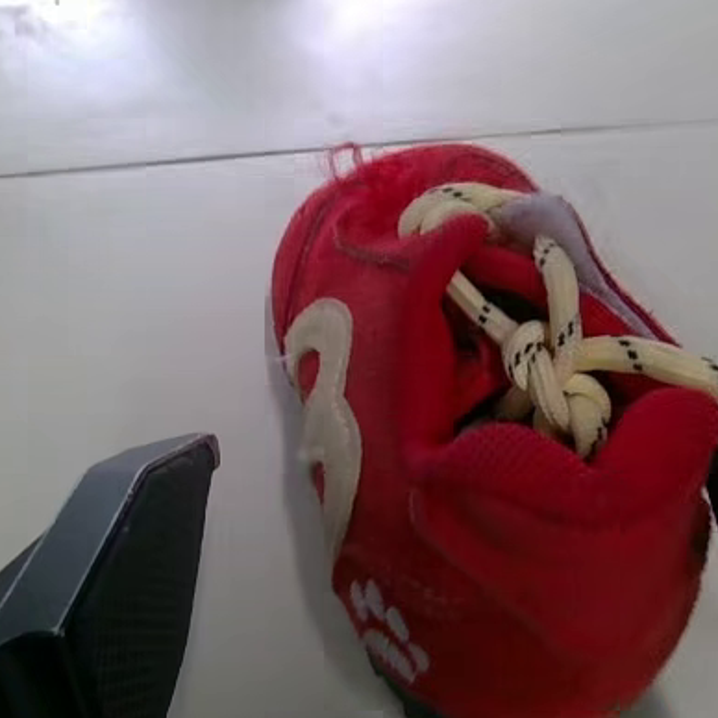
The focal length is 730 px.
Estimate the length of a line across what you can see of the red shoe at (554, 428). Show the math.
True size ≈ 5.3 cm
Opposite edges: (317, 484), (699, 394)
Size in pixels = sqrt((699 - 317)^2 + (484 - 394)^2) = 392 px
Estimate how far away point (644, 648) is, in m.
0.090
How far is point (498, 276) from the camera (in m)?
0.105
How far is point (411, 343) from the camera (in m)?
0.097
